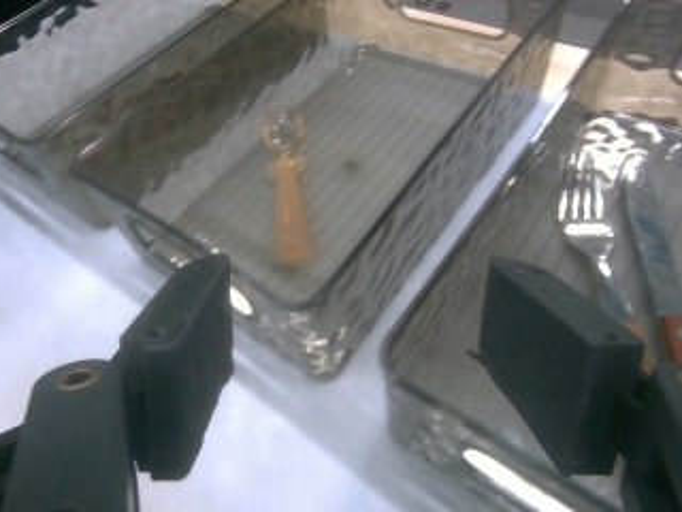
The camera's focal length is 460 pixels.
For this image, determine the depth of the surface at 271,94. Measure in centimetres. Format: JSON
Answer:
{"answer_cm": 32.5}
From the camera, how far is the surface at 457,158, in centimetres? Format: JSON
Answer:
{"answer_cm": 23.3}
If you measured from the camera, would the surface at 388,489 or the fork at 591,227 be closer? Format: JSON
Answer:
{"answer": "surface at 388,489"}
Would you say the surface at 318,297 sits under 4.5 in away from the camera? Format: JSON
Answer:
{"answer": false}
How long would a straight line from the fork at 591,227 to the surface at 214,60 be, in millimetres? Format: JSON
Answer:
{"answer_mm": 235}
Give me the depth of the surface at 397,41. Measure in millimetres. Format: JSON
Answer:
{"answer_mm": 373}
